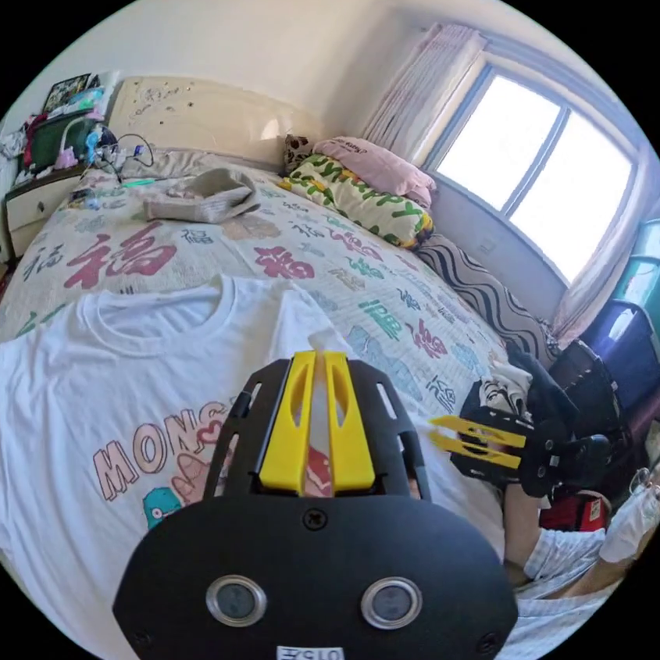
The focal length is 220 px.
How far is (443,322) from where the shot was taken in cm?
67.5

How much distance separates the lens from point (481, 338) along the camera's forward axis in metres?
0.788

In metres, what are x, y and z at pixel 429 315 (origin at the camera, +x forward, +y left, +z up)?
(0.658, -0.319, 0.050)

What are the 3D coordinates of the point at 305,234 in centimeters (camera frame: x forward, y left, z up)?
(66.5, 7.8, 30.7)

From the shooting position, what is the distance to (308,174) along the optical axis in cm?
129.1

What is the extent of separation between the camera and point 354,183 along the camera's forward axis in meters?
1.257

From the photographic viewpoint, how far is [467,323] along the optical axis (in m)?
0.812

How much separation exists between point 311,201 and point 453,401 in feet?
4.053

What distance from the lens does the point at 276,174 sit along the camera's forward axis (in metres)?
1.510

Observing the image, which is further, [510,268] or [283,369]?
[510,268]

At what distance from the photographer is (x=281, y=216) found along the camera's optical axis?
0.731 m

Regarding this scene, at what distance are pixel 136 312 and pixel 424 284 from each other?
0.949 m

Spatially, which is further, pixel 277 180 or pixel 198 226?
pixel 277 180

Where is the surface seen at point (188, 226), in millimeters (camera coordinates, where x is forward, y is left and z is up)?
(436, 342, 261)

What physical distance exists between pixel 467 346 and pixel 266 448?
2.471 feet

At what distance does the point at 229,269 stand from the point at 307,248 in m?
0.270

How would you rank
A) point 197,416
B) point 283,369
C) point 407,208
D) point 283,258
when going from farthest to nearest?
point 407,208
point 283,258
point 197,416
point 283,369

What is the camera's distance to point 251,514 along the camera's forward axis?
0.135 feet

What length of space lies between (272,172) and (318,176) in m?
0.677

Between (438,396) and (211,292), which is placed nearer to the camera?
(211,292)

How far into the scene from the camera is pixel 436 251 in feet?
4.237

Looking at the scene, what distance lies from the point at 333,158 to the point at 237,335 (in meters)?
1.699

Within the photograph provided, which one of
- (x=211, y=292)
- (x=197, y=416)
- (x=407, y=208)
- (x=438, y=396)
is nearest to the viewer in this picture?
(x=197, y=416)
